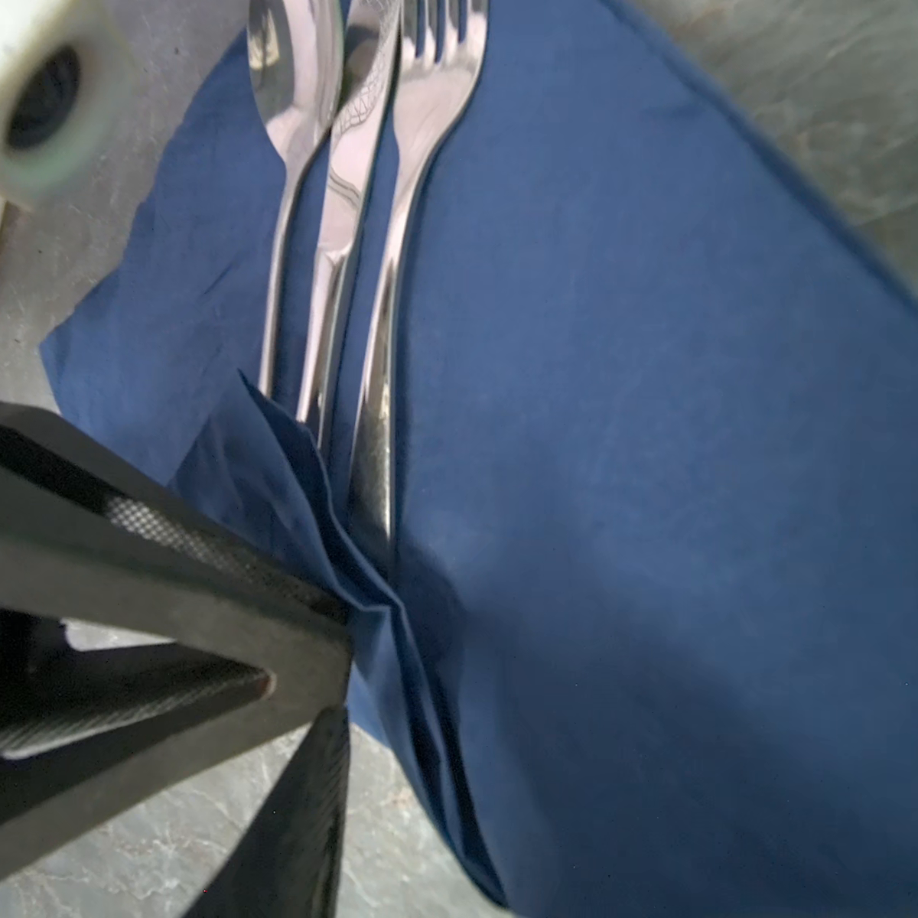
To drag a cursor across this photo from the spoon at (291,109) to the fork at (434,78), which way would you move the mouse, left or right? right
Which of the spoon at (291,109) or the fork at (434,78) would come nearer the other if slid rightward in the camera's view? the spoon
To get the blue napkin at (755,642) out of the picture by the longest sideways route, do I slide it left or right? left
